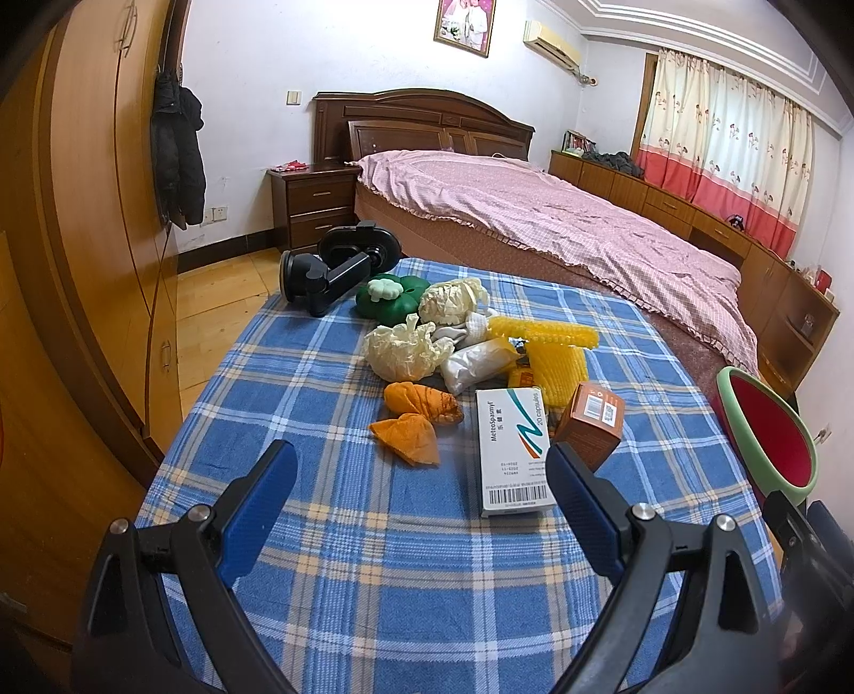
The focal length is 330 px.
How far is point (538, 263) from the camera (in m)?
0.952
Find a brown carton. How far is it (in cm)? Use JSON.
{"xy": [591, 423], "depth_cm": 20.4}
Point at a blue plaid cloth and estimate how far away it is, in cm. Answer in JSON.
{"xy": [380, 582], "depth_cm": 15.5}
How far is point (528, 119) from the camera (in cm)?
245.8
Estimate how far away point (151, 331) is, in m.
0.609
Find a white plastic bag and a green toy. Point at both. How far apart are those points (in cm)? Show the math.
White plastic bag: at (401, 353), depth ~ 26.1 cm
Green toy: at (393, 312), depth ~ 33.6 cm
Difference in the image plane ~ 4.5 cm
Depth difference = 33.6 - 26.1 = 7.5 cm
Straight-line distance = sqrt(difference in the image plane**2 + depth difference**2) = sqrt(4.5**2 + 7.5**2) = 8.7 cm
